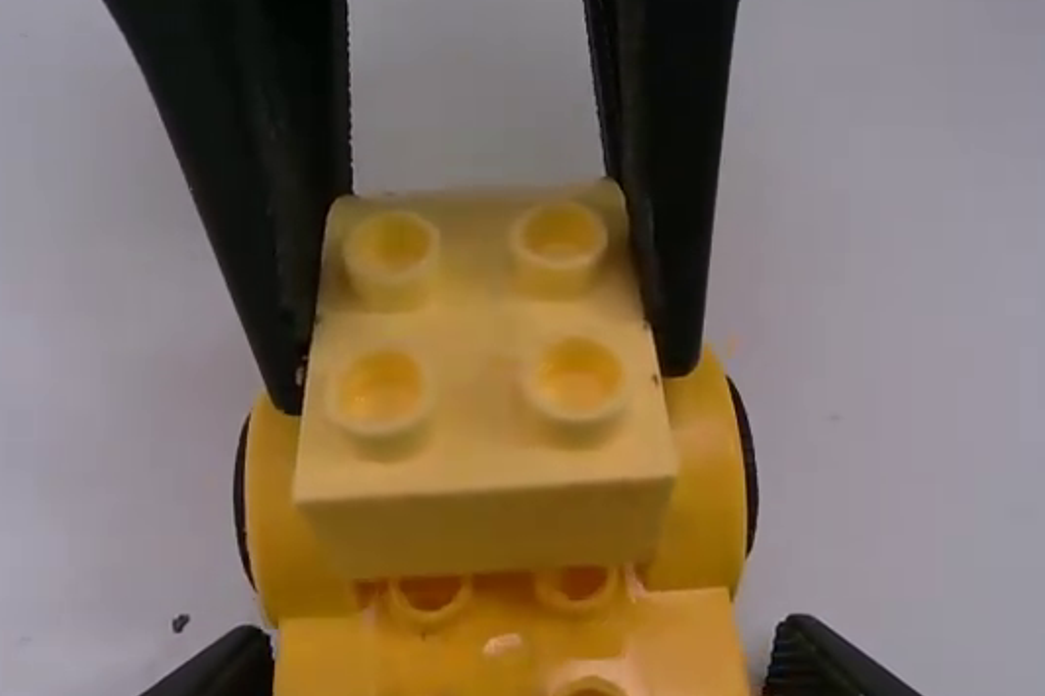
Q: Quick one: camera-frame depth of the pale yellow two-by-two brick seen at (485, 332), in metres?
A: 0.073
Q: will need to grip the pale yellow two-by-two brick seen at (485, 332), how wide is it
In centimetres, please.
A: 3.2
